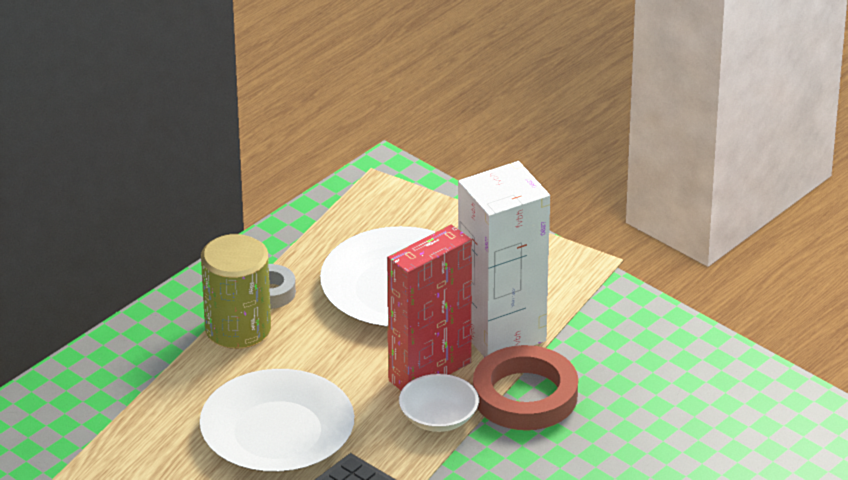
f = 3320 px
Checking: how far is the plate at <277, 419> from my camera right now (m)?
3.59 m
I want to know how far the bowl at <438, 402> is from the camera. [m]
3.61 m
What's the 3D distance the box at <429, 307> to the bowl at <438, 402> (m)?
0.11 m
